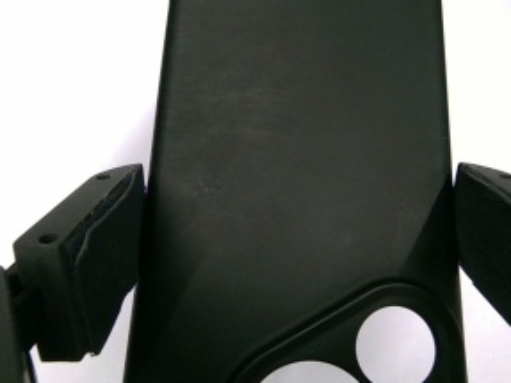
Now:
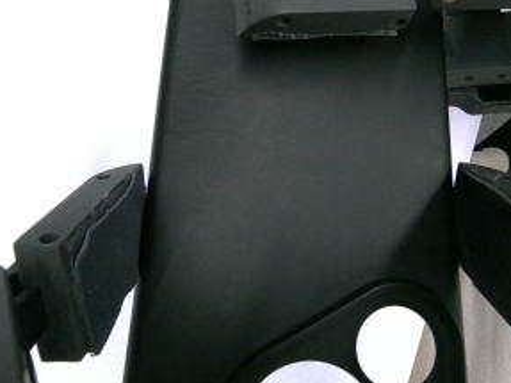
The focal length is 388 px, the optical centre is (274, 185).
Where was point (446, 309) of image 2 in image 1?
on the gripper
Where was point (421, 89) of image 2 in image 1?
moved
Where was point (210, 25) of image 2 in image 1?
moved
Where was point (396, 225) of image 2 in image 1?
moved
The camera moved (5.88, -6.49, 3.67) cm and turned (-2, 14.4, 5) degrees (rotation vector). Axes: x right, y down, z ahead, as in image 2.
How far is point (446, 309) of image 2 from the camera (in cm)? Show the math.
Same point in image 1: it moves with the camera, so can't triangulate
Depth ≈ 8.7 cm
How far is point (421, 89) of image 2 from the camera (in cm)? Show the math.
Same point in image 1: it moved, so can't triangulate
Depth ≈ 9.5 cm
